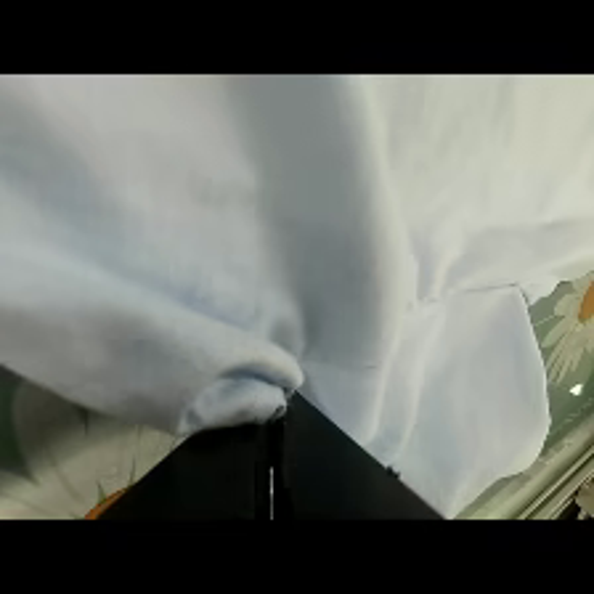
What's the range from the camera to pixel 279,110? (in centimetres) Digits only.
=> 12.3
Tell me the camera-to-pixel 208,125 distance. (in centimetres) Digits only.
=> 11.5
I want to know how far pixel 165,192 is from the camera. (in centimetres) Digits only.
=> 11.6
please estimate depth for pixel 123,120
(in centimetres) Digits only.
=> 10.4
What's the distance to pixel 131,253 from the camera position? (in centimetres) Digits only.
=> 11.7
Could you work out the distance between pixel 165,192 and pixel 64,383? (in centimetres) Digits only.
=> 4.0
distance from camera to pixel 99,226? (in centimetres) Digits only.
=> 11.1
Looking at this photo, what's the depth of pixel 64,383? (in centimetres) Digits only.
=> 11.9
